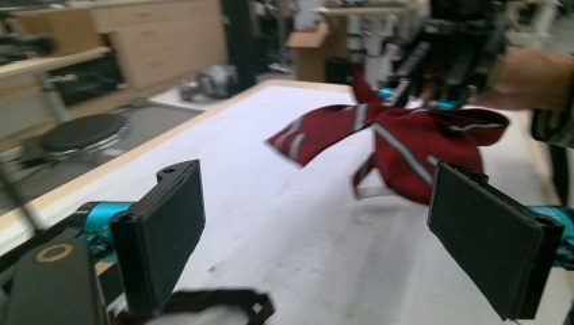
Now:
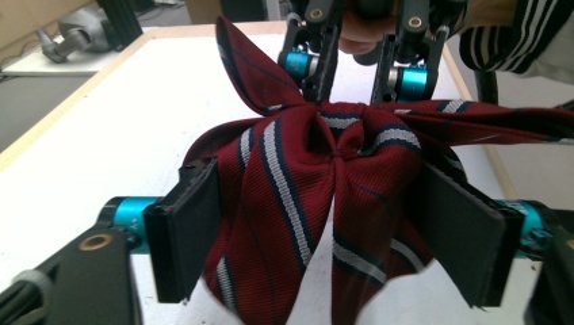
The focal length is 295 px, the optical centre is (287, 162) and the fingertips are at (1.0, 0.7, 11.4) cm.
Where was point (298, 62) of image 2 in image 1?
[385, 92]
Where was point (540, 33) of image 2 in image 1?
out of view
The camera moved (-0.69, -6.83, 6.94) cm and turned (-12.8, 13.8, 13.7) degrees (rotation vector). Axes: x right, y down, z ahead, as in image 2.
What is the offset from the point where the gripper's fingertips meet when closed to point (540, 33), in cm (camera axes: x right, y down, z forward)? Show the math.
Match in image 1: out of view, so can't triangulate
Depth by eye: about 19.3 cm
Right of the camera: about 16.8 cm
Down from the camera: about -8.6 cm
From the fingertips = (right, down, depth) - fingertips = (16.8, -8.6, 19.3) - (1.0, 0.7, 11.4) = (15.8, -9.3, 7.9) cm
Between the fingers? no
